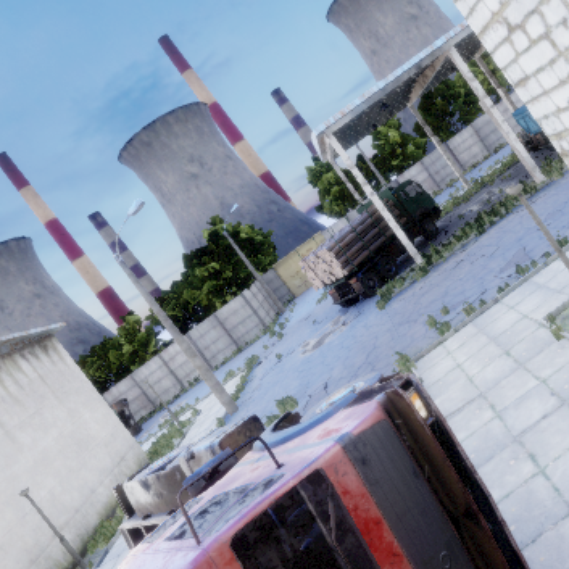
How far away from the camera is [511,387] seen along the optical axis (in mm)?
9732

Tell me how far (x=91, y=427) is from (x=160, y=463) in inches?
610

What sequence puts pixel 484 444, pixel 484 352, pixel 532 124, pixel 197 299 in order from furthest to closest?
pixel 197 299
pixel 532 124
pixel 484 352
pixel 484 444

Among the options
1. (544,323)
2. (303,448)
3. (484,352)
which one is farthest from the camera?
(484,352)

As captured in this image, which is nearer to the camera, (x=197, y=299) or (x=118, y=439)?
(x=118, y=439)

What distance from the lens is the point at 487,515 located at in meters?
5.37

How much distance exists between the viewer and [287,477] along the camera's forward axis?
15.5 ft

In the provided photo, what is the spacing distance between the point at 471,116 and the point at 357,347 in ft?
122

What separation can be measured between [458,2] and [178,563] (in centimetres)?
639

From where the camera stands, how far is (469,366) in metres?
11.8

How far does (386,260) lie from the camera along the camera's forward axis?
26907mm

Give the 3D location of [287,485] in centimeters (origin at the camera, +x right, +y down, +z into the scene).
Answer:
(7, 168, 463)

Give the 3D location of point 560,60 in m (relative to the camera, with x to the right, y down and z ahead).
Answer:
(2.73, -2.22, 4.57)

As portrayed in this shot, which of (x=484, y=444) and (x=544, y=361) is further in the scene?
(x=544, y=361)

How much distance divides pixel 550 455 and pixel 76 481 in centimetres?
2010

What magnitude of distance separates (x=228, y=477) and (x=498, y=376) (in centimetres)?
668

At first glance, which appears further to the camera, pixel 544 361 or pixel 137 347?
pixel 137 347

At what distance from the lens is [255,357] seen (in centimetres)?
3347

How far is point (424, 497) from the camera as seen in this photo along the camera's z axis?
5.04 metres

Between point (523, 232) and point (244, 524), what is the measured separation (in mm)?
16651

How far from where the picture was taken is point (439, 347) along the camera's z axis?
14133 mm

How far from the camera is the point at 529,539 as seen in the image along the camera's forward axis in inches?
257

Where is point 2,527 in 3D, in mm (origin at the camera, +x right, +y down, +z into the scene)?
(-8772, 7597, 19007)
